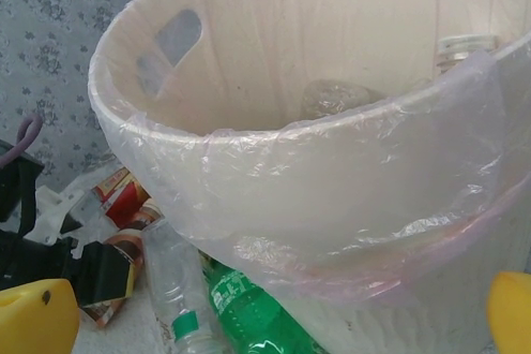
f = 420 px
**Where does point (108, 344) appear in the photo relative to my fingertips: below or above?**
below

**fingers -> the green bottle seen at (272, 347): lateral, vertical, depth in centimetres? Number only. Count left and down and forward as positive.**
(+0.5, +22.1, +16.0)

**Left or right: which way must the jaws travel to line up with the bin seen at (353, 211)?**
right

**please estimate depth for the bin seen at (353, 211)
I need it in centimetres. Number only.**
14.5

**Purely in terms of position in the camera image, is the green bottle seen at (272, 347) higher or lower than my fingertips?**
lower

